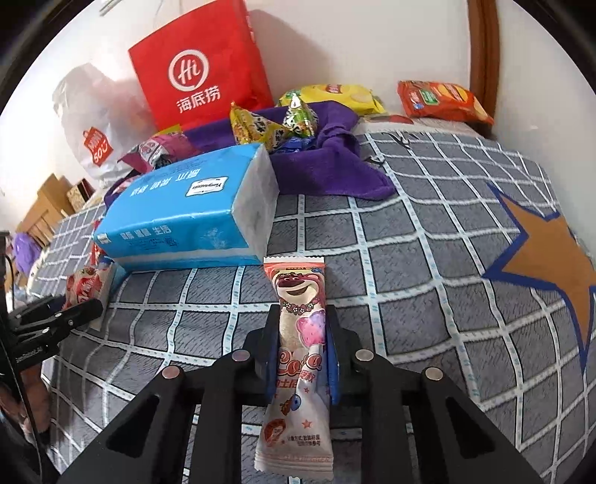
[request] Which of the point at column 115, row 213 and the point at column 268, row 345 is at the front, depth-wise? Answer in a sentence.
[reply] The point at column 268, row 345 sits closer.
[request] what depth is the pink bear-print snack packet at column 298, row 335 at
Use cm. Answer in a sentence.
[reply] The pink bear-print snack packet at column 298, row 335 sits about 10.0 centimeters away.
[request] What's the distance to the blue tissue pack at column 190, row 216 from the camera position, in cm? Tell me briefly.
[reply] Roughly 11.9 centimeters from the viewpoint.
[request] Along the viewing direction, how far away is the point at column 228, row 87, in cm? Tell me briefly.
[reply] Somewhere near 30.0 centimeters.
[request] Of the point at column 426, row 353 and the point at column 127, row 161, which has the smaller depth? Answer in a sentence.
[reply] It looks like the point at column 426, row 353 is nearer.
[request] Between the point at column 374, row 341 and the point at column 288, row 198, what's closest to the camera? Answer in a sentence.
[reply] That would be the point at column 374, row 341.
[request] In three-dimensional space, how far apart are the blue tissue pack at column 190, row 216 and the pink bear-print snack packet at column 298, row 335, in cm? Answer in a sentence.
[reply] That's roughly 8.8 centimeters.
